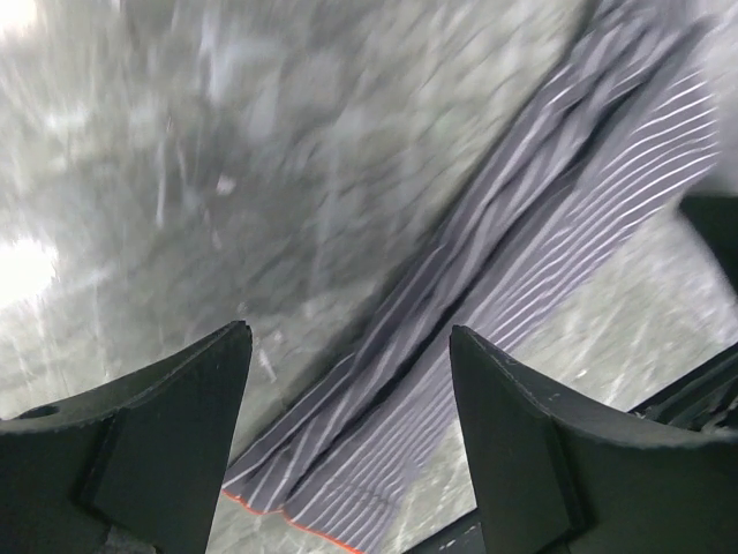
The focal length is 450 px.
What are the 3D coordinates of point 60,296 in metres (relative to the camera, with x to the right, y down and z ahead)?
(-0.091, 0.005, 0.133)

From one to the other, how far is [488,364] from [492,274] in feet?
0.30

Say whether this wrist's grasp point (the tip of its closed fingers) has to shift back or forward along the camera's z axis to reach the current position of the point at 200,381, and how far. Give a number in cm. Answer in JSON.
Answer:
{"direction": "back", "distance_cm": 4.4}

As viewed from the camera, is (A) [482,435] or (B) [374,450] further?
(B) [374,450]

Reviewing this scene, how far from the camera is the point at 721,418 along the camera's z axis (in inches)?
15.22

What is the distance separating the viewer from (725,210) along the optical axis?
0.734 feet

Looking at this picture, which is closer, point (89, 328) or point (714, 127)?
point (89, 328)

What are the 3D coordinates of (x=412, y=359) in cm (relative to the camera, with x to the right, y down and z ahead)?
(1.9, 3.4, 19.3)

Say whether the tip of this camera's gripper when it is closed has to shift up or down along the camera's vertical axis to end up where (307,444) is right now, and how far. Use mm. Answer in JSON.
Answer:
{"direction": "down", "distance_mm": 52}

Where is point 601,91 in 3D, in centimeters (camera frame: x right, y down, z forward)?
(9.7, -7.8, 18.6)

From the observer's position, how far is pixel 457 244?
181 millimetres

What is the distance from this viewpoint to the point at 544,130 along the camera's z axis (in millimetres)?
180

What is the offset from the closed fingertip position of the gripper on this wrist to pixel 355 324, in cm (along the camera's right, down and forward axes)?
(0.1, 0.1, 3.7)

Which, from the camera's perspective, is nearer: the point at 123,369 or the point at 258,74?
the point at 258,74

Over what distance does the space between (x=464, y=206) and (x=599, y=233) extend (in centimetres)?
7.9

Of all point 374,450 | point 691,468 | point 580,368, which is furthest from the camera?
point 580,368

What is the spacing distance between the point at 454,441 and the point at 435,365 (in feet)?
0.27

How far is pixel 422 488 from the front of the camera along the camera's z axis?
0.26m

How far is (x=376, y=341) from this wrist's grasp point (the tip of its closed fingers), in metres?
0.03

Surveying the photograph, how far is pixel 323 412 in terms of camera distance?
189mm

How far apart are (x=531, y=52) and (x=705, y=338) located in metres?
0.29

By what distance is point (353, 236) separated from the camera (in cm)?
16.8

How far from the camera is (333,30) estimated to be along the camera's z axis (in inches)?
5.28

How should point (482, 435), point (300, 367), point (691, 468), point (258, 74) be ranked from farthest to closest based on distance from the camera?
point (300, 367) > point (258, 74) > point (482, 435) > point (691, 468)

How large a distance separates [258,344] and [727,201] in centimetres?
23.6

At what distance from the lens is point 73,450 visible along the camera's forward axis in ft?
0.20
